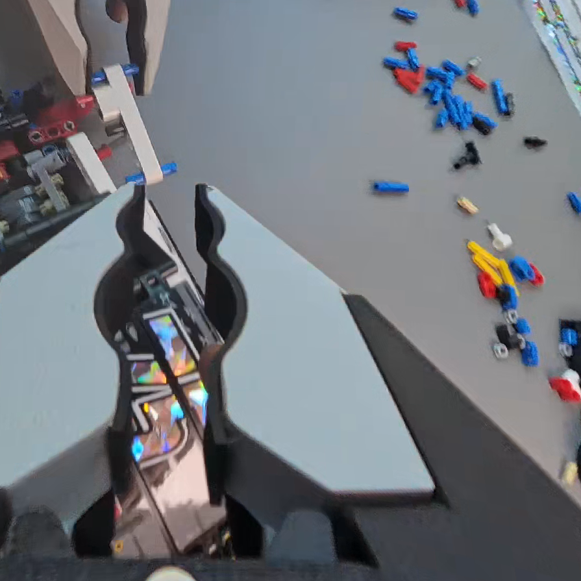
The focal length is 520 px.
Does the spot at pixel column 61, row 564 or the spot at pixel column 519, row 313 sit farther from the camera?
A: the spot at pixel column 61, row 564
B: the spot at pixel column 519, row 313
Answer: B
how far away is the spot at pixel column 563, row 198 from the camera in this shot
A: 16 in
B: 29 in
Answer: A
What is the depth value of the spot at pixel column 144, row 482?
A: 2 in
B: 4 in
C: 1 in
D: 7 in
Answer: D
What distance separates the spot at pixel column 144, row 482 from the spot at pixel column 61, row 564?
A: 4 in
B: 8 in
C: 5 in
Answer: C
